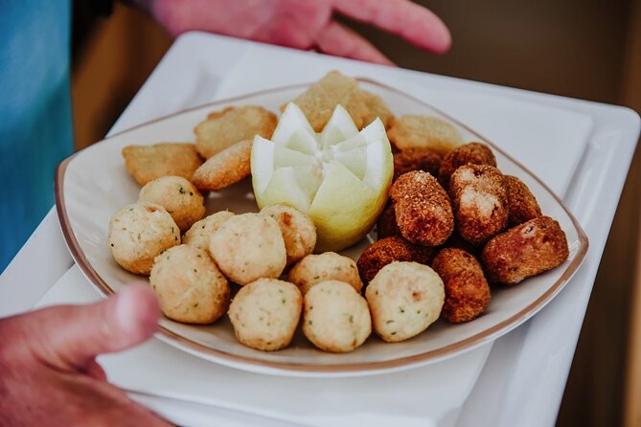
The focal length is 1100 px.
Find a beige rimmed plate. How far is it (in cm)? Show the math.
Position in the image: (217, 343)
Endpoints: (56, 197), (546, 301)
Apparent size = sqrt((546 - 56)^2 + (301 - 197)^2) = 501 px
Actual size: about 25.0 cm
Distance = focal length * actual size / apparent size = 1100 * 25.0 / 501 = 54.9 cm
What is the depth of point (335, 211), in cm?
56.6
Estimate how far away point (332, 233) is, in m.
0.578
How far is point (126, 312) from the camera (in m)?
0.418
